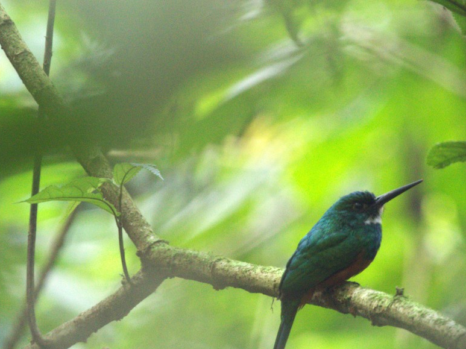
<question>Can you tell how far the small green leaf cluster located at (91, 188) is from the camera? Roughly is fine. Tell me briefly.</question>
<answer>I'd estimate 33 in.</answer>
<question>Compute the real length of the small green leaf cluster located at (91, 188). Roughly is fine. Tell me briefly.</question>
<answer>I'd put the small green leaf cluster located at (91, 188) at 5 in.</answer>
